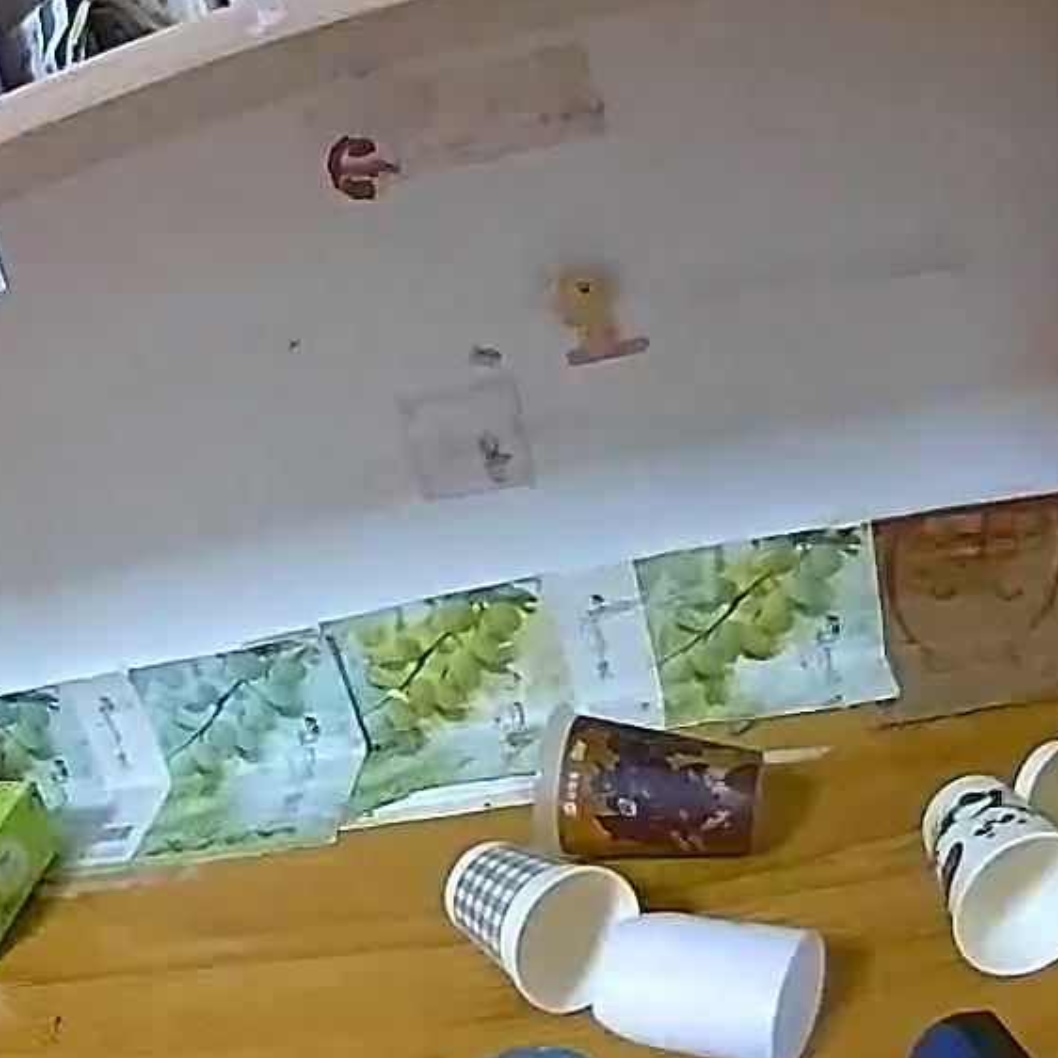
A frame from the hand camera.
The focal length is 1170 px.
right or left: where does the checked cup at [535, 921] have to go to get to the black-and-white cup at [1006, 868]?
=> Right
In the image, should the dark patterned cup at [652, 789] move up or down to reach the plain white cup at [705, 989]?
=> Down
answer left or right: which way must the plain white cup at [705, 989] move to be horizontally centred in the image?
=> Left
